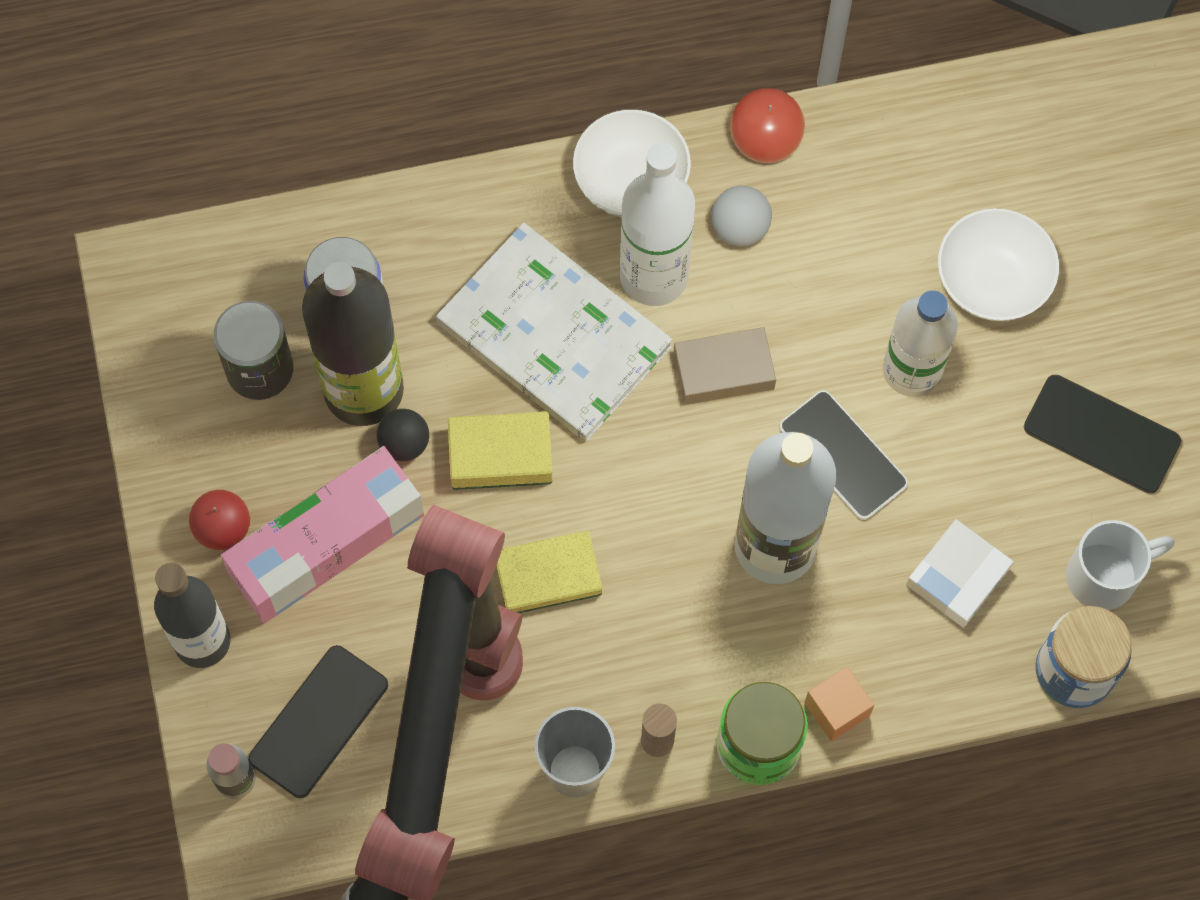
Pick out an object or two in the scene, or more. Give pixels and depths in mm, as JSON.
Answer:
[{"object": "bottle", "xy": [656, 231], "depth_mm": 2795}, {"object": "box", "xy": [724, 366], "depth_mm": 2921}]

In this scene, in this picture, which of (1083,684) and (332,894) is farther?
(332,894)

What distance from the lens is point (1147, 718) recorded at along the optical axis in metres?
3.56

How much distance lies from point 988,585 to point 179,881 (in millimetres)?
1219

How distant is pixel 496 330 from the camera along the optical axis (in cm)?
294.1

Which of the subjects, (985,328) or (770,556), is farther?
(985,328)

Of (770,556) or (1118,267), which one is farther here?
(1118,267)

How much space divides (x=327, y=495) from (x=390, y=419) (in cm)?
11.2

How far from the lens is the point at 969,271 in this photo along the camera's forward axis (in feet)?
9.80

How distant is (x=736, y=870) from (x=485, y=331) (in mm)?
921

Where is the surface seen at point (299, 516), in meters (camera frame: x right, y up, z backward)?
(-0.313, -0.069, -2.820)

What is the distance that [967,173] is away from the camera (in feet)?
9.95

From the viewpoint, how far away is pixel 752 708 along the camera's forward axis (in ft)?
8.92

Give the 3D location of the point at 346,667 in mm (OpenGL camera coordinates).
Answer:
(-265, -227, -2830)

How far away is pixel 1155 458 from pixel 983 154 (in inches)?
15.78

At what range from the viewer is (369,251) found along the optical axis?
288.2 cm

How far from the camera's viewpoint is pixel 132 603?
3608mm

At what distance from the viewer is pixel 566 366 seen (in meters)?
2.93
